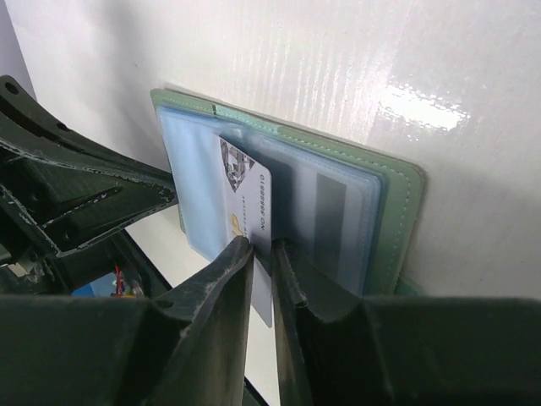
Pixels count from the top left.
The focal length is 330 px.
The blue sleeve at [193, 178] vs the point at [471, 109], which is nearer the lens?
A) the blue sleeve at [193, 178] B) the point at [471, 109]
B
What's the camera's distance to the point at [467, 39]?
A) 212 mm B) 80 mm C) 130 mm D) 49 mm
B
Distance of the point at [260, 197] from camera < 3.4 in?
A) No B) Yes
A
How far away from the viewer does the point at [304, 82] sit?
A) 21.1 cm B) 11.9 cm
B
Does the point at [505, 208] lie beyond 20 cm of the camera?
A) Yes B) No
B
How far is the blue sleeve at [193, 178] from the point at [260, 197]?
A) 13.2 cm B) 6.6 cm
B
